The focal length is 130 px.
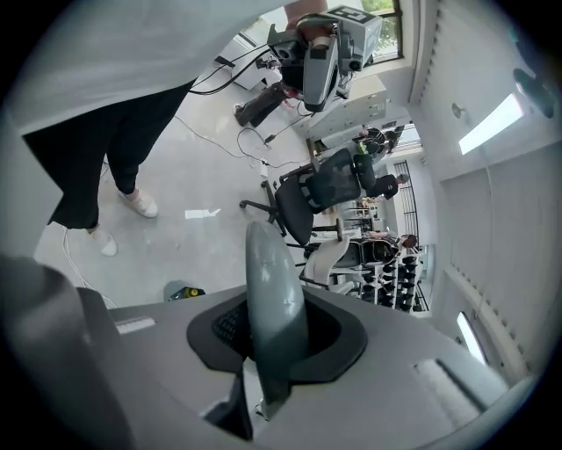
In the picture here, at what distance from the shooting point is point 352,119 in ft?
6.89

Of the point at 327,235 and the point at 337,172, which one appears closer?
the point at 337,172

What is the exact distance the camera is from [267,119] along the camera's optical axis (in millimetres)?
1656

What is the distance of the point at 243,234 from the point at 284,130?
1.93m

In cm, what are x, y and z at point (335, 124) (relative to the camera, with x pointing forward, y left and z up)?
(225.5, -111.9, 199.9)

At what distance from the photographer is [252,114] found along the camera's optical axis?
3.663 ft

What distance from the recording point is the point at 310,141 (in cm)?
274.1

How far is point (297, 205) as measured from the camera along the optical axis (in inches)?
42.26

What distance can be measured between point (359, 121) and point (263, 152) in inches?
91.71

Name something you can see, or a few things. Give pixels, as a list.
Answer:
- handle (268, 272)

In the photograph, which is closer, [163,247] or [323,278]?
[163,247]

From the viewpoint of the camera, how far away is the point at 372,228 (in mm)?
3114

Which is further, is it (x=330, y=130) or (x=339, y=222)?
(x=330, y=130)

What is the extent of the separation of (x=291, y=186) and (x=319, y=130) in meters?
2.32

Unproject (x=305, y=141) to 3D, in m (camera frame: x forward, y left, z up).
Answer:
(2.670, -0.527, 1.795)

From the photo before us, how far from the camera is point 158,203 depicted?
24.74 inches

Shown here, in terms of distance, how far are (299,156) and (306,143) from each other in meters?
0.70

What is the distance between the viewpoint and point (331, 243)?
3.466 feet
